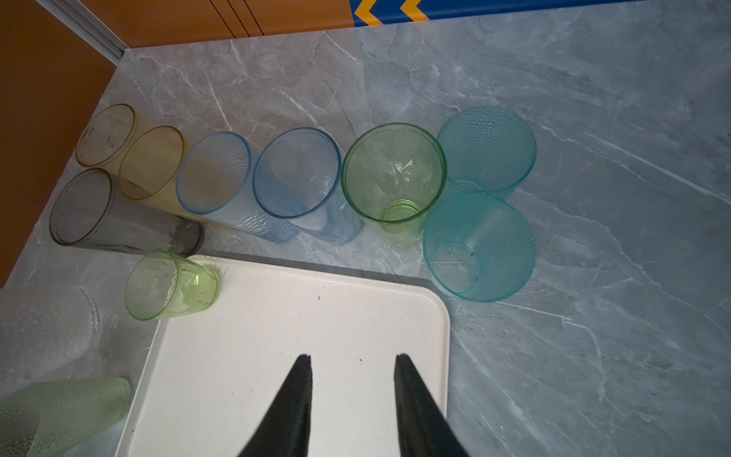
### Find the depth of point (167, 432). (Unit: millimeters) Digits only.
320

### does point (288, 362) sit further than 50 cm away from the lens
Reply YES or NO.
NO

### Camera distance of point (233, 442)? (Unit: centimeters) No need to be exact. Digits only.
30

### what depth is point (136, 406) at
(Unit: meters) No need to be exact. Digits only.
0.33

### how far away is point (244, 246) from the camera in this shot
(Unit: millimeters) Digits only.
376

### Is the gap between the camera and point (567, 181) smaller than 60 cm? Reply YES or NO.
YES

